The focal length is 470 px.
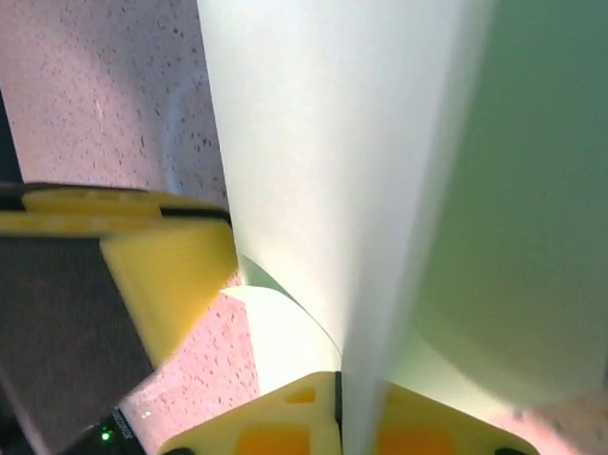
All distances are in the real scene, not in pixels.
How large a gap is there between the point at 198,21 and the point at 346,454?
0.13 metres

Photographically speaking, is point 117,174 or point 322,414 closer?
point 322,414

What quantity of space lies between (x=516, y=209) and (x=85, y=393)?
104mm

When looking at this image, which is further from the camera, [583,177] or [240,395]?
[240,395]

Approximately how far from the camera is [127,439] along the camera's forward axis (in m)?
0.44

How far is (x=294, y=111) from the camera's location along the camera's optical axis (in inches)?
4.61

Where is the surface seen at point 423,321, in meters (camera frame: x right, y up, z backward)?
(0.025, -0.020, -0.097)

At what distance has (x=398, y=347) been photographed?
10.5 cm

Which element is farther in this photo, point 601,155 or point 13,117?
point 13,117

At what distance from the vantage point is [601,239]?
0.07 meters

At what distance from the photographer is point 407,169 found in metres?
0.09

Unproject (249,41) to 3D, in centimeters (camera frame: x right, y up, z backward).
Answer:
(-1.4, 4.9, -12.4)

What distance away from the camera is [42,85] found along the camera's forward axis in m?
0.35

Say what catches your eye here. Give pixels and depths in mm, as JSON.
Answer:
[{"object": "paper plane", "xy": [347, 111], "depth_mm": 101}]

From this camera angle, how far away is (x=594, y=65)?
61mm

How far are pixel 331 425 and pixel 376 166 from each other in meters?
0.05

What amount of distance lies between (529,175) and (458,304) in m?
0.03

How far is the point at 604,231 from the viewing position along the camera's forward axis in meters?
0.07
